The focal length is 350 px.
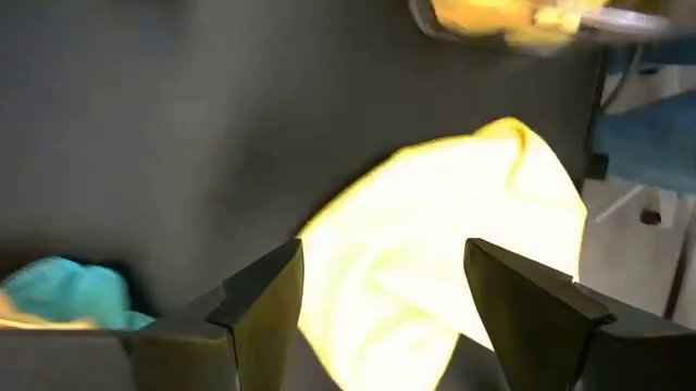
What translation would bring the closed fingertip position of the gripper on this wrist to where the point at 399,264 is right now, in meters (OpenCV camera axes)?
(0.025, 0.028, 0.144)

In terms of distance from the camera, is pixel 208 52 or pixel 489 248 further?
pixel 208 52

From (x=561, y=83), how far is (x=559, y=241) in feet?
0.447

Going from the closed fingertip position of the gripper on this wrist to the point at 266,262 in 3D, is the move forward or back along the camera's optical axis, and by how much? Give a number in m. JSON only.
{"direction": "back", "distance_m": 0.022}

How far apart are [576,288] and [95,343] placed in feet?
0.265

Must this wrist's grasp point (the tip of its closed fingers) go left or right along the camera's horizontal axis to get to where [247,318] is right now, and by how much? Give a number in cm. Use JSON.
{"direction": "left", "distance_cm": 2.9}

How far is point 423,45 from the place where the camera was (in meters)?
0.261

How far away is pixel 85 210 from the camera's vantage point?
22.1cm

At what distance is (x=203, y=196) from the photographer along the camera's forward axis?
23.8 centimetres

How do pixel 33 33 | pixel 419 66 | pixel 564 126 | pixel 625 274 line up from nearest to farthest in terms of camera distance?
pixel 33 33
pixel 419 66
pixel 564 126
pixel 625 274

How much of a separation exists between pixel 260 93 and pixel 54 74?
0.386ft

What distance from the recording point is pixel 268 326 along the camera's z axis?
7.7cm

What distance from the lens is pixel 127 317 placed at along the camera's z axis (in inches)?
8.48

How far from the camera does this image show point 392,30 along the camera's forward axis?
0.253 meters

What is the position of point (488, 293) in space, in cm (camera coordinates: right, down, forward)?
(3.5, 2.4, 9.0)

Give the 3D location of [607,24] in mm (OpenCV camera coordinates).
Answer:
(135, -92, 183)

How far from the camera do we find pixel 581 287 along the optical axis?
2.84 inches

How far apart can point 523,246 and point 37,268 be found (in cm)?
33.6

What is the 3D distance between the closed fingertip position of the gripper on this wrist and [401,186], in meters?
0.151

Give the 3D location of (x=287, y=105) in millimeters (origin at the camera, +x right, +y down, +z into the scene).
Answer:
(-44, -64, 243)

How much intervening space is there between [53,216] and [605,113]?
0.438 metres

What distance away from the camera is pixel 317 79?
9.65 inches

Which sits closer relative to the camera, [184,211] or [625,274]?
[184,211]

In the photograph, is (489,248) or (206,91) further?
(206,91)

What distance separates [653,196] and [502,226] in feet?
5.497

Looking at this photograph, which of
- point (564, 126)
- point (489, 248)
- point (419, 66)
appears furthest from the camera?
point (564, 126)

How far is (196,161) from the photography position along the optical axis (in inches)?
9.18
